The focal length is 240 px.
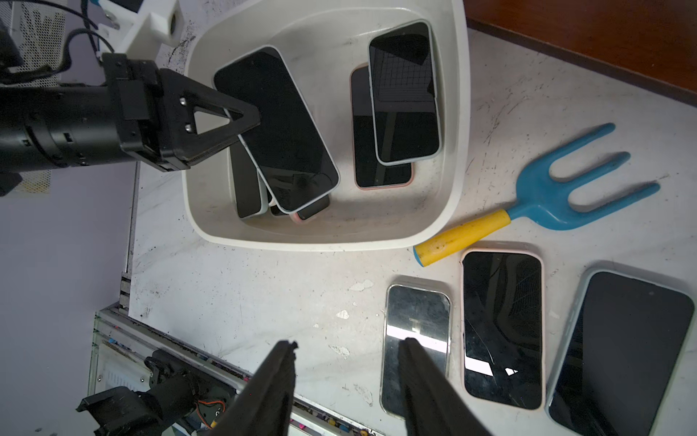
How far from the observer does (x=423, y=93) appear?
0.29 metres

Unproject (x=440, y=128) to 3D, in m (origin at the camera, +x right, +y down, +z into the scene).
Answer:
(0.110, -0.092, 0.280)

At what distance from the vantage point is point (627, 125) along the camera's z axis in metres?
0.23

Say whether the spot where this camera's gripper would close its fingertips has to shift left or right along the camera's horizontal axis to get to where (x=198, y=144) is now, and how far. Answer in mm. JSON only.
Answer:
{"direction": "left", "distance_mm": 130}

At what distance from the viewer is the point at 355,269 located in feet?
1.07

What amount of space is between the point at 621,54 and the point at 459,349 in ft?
1.00

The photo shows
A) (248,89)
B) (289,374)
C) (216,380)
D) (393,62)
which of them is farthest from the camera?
(216,380)

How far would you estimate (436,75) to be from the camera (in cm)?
28.9

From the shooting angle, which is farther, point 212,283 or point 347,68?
point 212,283

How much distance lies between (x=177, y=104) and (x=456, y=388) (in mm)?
384

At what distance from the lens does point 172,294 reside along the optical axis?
46.5 cm

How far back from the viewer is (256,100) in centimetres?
25.3

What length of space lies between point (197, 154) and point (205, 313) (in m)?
0.32

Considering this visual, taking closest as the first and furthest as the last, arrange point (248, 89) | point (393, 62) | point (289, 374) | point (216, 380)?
point (289, 374), point (248, 89), point (393, 62), point (216, 380)

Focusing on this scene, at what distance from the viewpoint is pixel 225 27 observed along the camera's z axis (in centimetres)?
32.1

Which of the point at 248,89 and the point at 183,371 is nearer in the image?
the point at 248,89

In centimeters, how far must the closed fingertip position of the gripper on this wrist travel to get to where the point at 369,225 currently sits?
22.2

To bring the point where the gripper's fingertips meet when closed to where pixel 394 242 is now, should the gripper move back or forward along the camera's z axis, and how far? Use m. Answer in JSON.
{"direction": "forward", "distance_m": 0.132}

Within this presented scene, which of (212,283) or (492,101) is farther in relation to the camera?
(212,283)

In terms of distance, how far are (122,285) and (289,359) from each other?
0.67m

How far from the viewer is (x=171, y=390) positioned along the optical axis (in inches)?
15.37

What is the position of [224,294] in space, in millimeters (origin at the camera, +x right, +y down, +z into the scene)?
(-204, 126, 416)

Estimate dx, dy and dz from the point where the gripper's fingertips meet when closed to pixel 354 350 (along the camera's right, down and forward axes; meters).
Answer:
(0.013, 0.117, 0.229)

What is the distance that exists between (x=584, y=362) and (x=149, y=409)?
536 millimetres

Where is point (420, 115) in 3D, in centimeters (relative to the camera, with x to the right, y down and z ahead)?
(9.0, -10.9, 28.8)

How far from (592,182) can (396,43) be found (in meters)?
0.25

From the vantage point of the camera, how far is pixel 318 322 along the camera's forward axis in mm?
345
